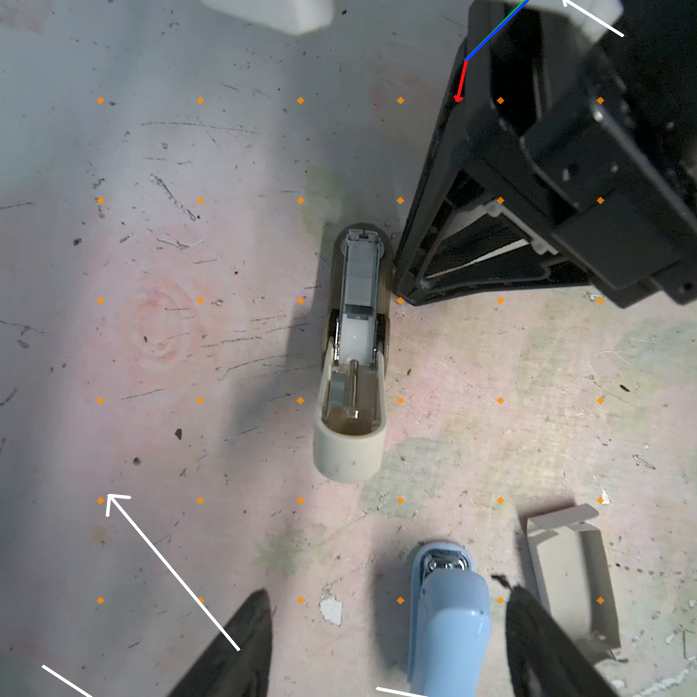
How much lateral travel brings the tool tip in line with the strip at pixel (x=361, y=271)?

0.3 inches left, approximately.

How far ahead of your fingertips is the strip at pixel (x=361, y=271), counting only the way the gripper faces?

3.9 inches from the fingertips.

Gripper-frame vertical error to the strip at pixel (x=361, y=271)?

Approximately 2.1 inches up.

